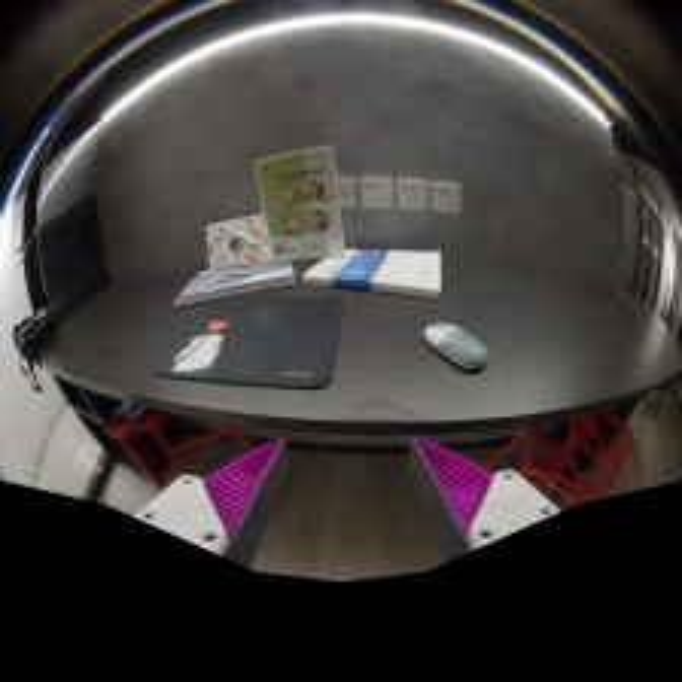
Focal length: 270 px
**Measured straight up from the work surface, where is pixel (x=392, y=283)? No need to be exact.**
23 mm

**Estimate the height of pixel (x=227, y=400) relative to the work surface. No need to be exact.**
0 mm

